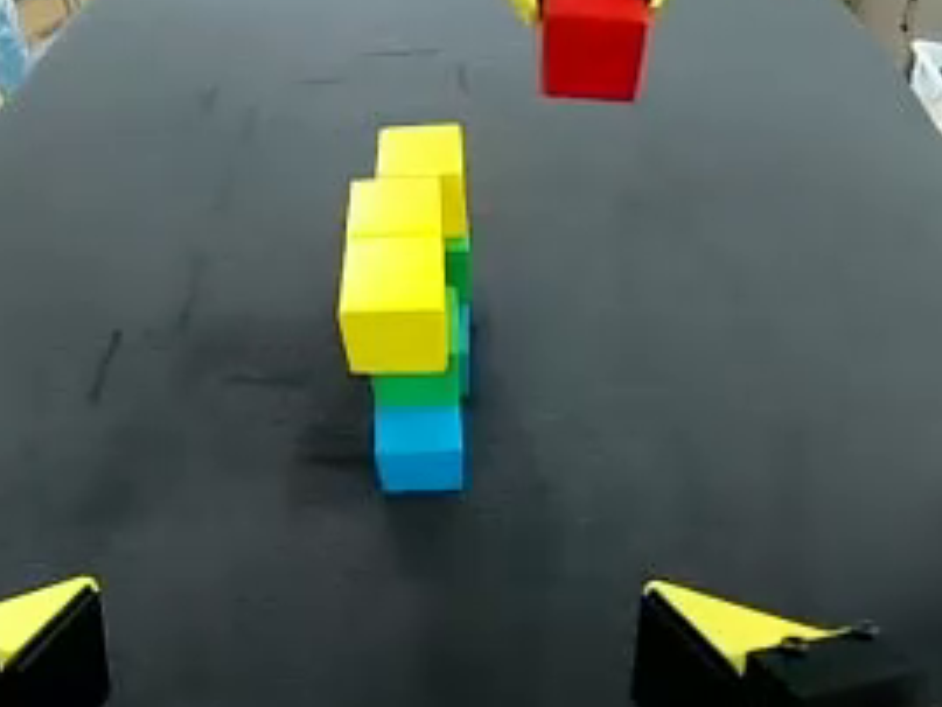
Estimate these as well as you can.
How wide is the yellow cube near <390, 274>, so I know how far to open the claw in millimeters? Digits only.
32
